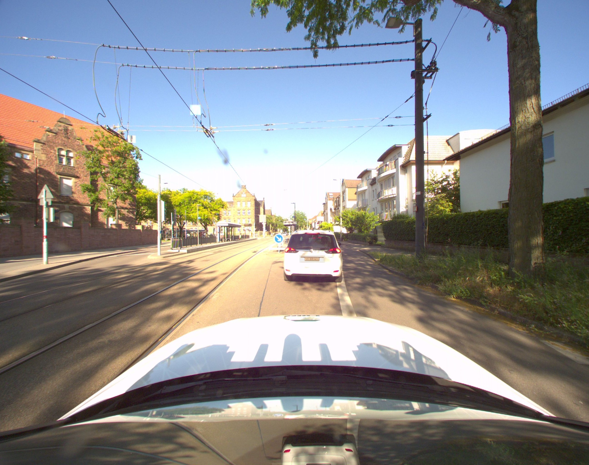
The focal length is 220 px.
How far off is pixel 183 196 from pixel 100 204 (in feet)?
70.0

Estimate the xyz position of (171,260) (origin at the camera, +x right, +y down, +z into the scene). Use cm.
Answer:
(-780, 176, 1355)

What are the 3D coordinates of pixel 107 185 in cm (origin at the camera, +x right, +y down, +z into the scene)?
(-2698, -634, 3110)

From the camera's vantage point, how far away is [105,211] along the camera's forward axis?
104ft

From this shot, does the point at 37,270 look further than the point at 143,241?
No

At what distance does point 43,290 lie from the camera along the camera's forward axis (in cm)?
644

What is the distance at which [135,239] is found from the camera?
93.3 feet

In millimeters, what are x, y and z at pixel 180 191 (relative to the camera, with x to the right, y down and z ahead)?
(-31305, -10435, 58477)

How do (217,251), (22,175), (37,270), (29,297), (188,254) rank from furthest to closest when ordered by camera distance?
1. (22,175)
2. (217,251)
3. (188,254)
4. (37,270)
5. (29,297)

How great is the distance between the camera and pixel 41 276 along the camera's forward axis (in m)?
8.65

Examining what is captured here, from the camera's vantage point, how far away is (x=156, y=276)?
26.8ft

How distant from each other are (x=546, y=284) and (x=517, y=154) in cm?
261

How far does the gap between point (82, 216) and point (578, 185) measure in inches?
1939

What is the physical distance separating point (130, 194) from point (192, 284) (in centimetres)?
3671

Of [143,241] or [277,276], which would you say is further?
[143,241]

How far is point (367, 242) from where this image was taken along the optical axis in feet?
76.7

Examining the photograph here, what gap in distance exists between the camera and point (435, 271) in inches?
224

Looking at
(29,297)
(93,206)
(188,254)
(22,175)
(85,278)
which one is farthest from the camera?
(93,206)

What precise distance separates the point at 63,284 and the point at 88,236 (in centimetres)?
1815

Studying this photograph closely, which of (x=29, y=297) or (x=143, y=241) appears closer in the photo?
(x=29, y=297)

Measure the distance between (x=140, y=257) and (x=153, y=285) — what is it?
10.3 metres

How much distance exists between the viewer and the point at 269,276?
305 inches

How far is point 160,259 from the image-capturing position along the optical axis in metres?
13.9
